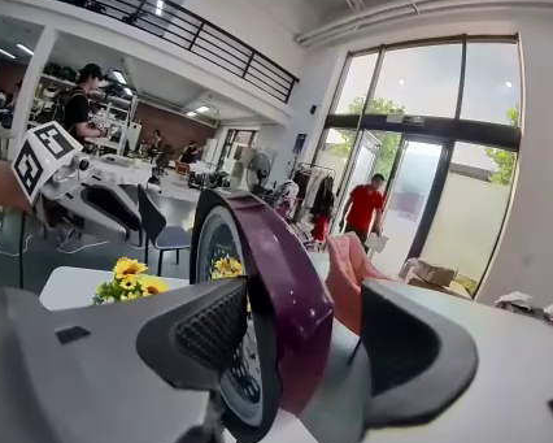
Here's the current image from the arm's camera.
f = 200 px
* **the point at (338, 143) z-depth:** 3.65 m
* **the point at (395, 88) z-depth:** 2.63 m
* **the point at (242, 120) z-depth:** 5.67 m
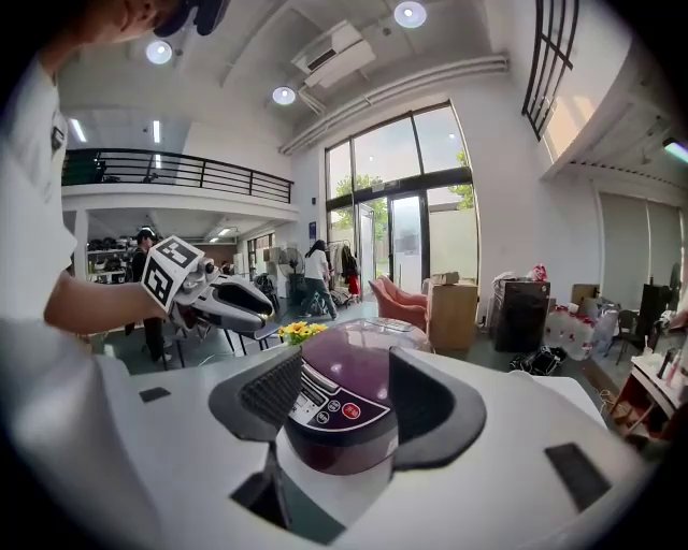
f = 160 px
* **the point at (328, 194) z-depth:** 4.37 m
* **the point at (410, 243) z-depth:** 3.20 m
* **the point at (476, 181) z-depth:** 2.11 m
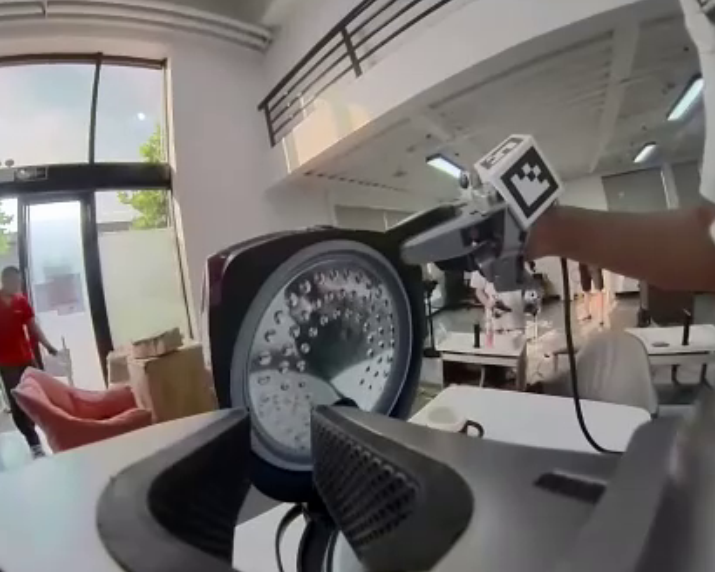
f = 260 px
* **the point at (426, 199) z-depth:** 6.59 m
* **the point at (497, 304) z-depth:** 1.91 m
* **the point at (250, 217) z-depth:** 3.05 m
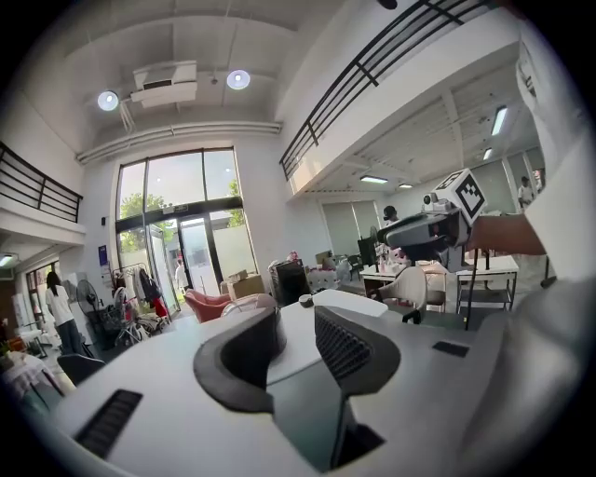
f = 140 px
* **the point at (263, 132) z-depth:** 3.83 m
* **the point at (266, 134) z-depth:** 3.91 m
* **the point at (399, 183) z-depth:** 4.63 m
